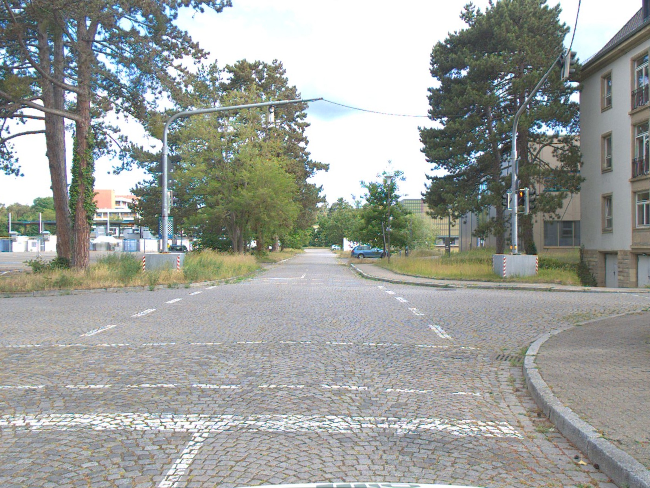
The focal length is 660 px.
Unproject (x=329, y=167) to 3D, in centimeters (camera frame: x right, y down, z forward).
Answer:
(51, -775, 7011)

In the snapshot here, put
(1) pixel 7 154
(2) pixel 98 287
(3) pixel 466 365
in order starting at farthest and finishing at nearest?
(1) pixel 7 154, (2) pixel 98 287, (3) pixel 466 365

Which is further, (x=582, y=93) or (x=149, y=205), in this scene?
(x=149, y=205)

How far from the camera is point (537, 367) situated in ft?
26.1

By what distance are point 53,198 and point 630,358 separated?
23481mm

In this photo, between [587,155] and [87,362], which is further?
[587,155]

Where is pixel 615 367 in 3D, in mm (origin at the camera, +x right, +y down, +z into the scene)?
(3515, 1415, 7894)

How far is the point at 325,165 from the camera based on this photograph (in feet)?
226

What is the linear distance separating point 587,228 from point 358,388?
127ft

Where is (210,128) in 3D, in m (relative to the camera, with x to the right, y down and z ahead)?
(-9.73, -9.37, 55.84)

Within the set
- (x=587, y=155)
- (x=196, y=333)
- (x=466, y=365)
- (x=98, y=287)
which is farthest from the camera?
(x=587, y=155)

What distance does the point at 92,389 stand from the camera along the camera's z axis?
6979 millimetres

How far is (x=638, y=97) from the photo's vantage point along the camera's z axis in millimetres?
35561

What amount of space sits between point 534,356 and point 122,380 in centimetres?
524

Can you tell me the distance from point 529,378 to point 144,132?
24.0 meters

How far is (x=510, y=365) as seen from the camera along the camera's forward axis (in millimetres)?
8745

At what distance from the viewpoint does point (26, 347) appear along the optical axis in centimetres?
1001

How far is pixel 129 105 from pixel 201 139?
26.7 meters

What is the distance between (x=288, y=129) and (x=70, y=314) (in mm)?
55397

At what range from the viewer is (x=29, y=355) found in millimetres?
9400

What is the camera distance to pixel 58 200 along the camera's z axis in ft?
86.6

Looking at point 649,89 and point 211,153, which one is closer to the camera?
point 649,89

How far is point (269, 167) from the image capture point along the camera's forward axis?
177 ft
